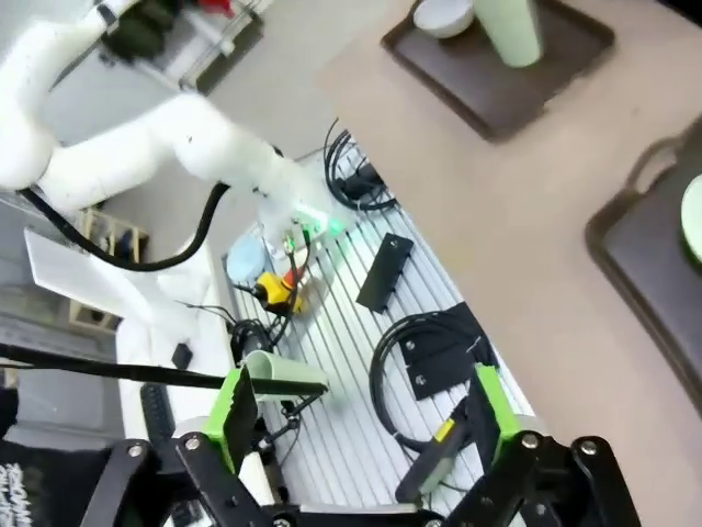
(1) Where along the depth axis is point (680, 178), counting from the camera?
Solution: ~358 mm
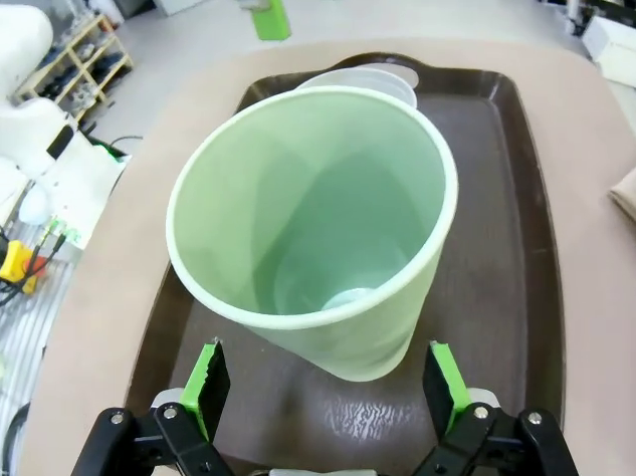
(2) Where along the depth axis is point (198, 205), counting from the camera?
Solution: ~113 mm
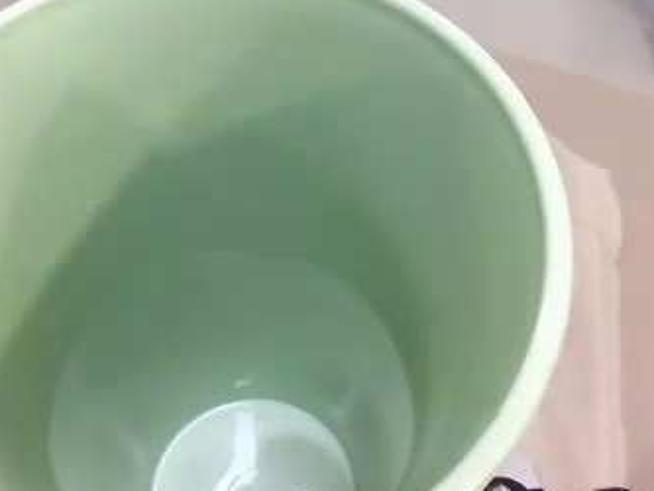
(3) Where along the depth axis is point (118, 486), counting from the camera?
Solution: ~159 mm
